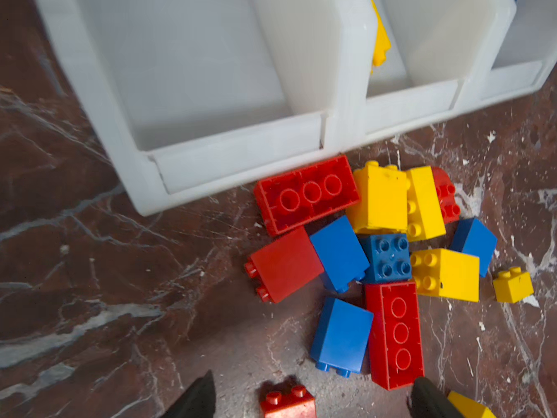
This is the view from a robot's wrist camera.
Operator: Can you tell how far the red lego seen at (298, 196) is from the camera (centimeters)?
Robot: Approx. 17.4 cm.
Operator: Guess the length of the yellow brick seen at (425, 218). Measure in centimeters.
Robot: Approx. 4.8 cm.
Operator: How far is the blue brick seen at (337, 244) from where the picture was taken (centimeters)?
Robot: Approx. 18.9 cm.
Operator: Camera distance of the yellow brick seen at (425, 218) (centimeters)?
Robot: Approx. 20.0 cm.
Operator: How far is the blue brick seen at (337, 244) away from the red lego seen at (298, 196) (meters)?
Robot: Approx. 0.041 m.
